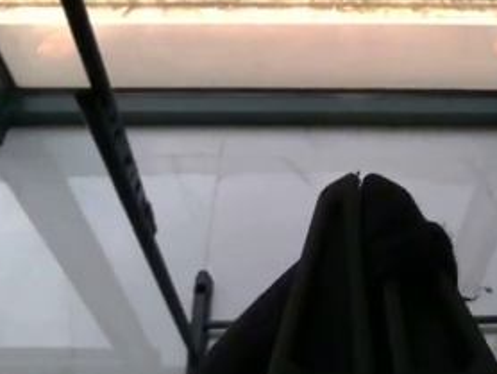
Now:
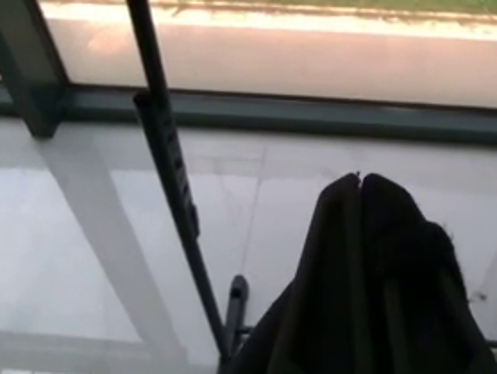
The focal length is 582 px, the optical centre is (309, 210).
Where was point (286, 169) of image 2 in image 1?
[245, 162]
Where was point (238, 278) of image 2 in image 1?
[202, 273]
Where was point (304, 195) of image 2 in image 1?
[266, 188]
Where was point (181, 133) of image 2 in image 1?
[131, 130]
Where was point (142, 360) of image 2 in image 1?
[110, 364]
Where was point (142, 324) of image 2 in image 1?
[108, 328]
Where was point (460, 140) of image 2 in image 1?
[415, 123]
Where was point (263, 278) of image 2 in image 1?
[230, 273]
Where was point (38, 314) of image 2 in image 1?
[0, 325]
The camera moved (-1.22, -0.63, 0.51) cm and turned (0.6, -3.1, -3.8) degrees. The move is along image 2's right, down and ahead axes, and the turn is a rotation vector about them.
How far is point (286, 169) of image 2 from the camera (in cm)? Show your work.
Same point in image 1: (245, 162)
Lens distortion: small
Without the rotation = (245, 162) rotated by (-0.6, 3.1, 3.8) degrees = (280, 165)
Disparity in x = 280 - 286 = -6 px, too small to triangulate
Depth ~ 110.5 cm
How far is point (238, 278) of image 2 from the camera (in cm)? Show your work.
Same point in image 1: (202, 273)
Lens distortion: small
Without the rotation = (202, 273) rotated by (-0.6, 3.1, 3.8) degrees = (230, 272)
Disparity in x = 230 - 238 = -8 px, too small to triangulate
Depth ~ 98.9 cm
